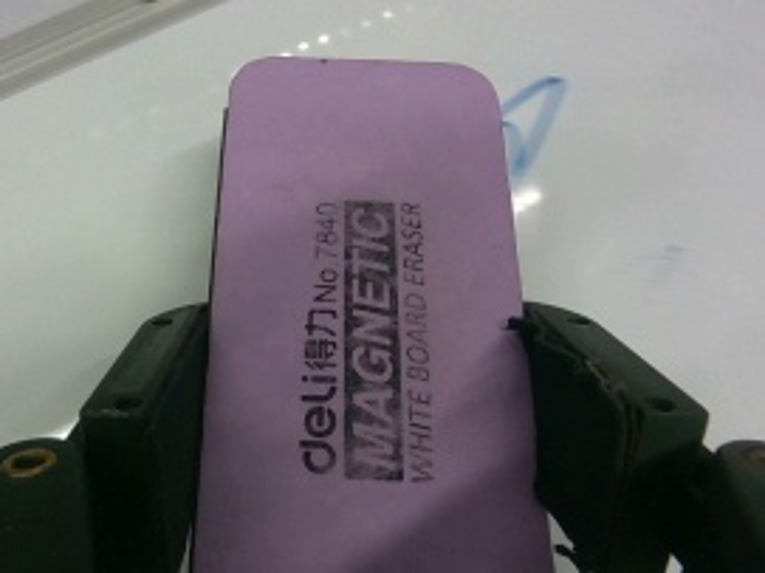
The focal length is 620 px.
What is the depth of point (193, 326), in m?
0.087
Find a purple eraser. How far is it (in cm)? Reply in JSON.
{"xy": [374, 565], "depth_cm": 7.8}
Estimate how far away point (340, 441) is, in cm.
8.3
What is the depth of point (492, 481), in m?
0.082
